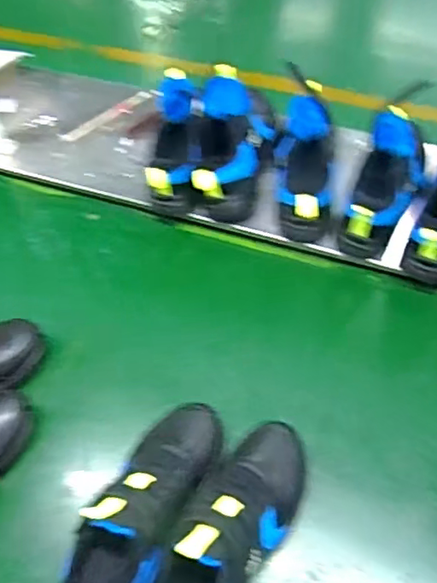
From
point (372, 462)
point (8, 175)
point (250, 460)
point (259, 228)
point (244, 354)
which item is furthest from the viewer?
point (8, 175)

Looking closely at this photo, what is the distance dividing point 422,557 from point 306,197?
1.443 feet

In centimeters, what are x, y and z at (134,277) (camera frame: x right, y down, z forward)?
(-12.5, -2.0, 83.9)

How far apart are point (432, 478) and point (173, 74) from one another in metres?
0.64

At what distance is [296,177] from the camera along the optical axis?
2.560 ft

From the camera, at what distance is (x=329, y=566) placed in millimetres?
606

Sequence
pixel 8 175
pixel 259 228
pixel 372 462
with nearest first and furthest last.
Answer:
pixel 372 462, pixel 259 228, pixel 8 175

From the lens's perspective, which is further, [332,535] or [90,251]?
[90,251]

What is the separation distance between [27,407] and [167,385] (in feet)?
0.59

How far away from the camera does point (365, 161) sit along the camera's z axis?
0.76 meters

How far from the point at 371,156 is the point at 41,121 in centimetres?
57.2

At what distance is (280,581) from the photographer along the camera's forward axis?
59.8 cm

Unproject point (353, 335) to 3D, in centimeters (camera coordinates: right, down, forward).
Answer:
(17.7, 5.7, 74.6)

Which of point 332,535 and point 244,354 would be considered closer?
point 332,535

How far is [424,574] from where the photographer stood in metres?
0.60

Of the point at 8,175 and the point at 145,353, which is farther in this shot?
the point at 8,175

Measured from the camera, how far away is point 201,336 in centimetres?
77.3

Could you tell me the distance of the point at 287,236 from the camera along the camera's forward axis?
830 mm

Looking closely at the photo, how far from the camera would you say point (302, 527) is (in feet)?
2.08

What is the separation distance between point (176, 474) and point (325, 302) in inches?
12.33

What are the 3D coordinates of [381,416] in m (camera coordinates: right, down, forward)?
(0.199, 0.152, 0.692)

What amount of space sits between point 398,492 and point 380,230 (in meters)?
0.33

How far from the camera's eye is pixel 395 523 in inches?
24.67
